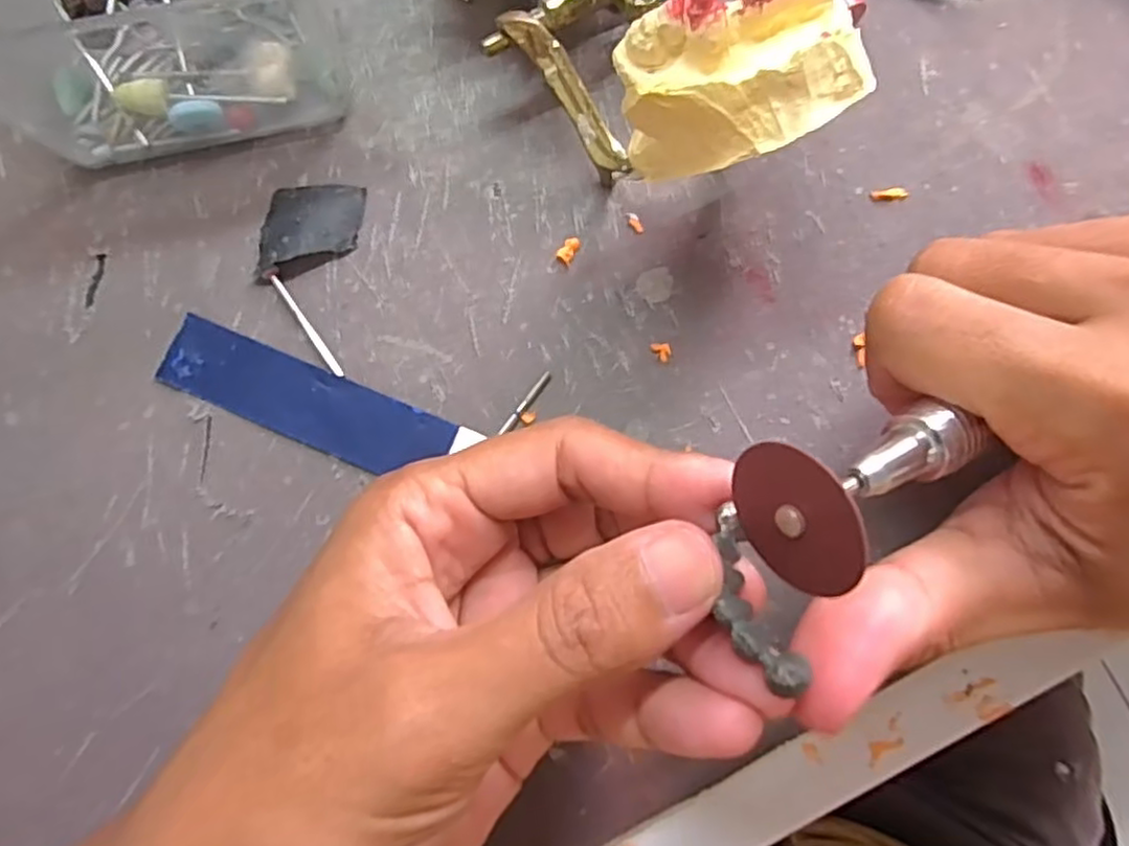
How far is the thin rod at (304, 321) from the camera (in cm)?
19.9
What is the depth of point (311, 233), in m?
0.20
